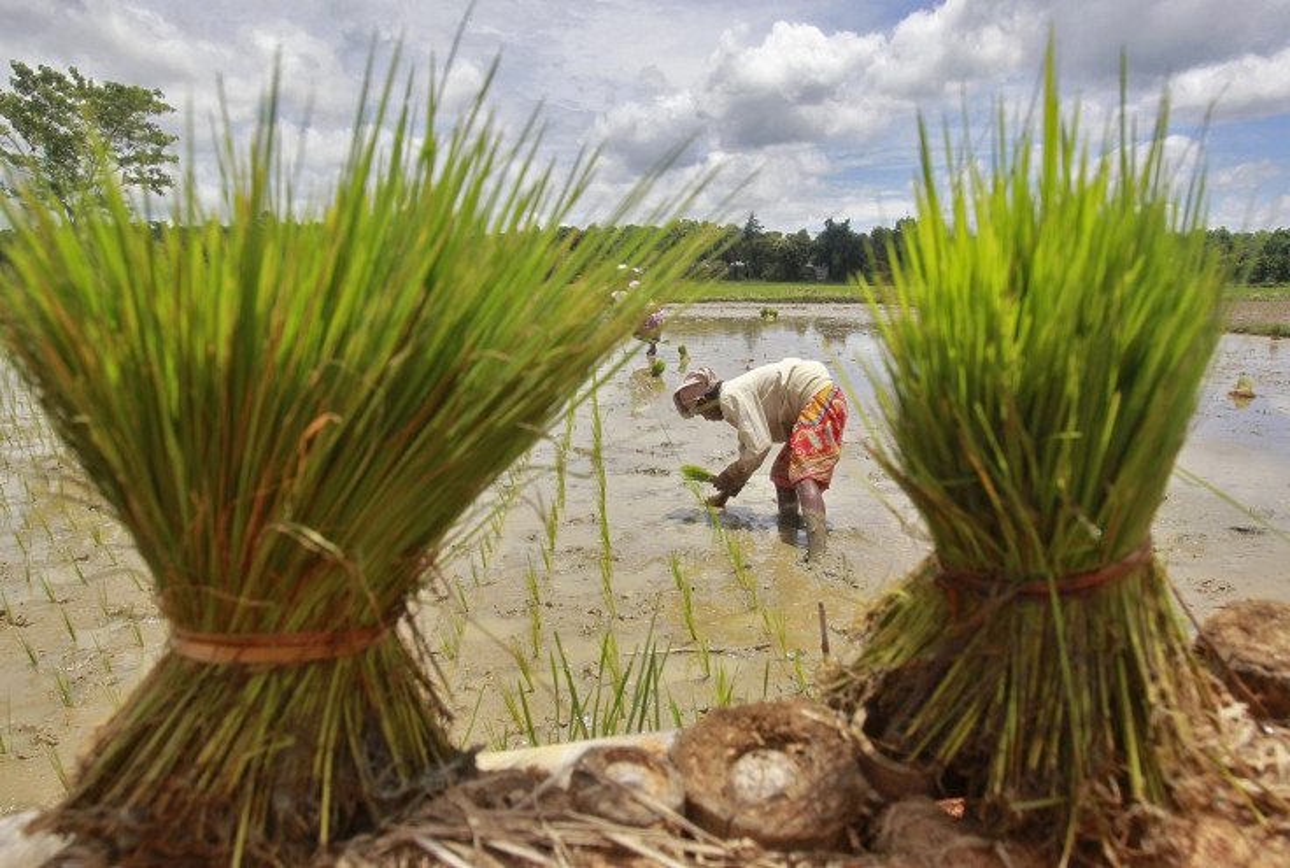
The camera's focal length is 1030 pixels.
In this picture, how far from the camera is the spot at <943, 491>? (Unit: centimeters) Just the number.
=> 147
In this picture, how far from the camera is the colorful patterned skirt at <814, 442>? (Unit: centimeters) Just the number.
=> 496
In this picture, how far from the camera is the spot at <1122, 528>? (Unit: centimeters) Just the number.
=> 144
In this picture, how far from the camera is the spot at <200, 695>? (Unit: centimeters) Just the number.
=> 141
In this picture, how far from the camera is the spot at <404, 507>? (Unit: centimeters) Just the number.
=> 143
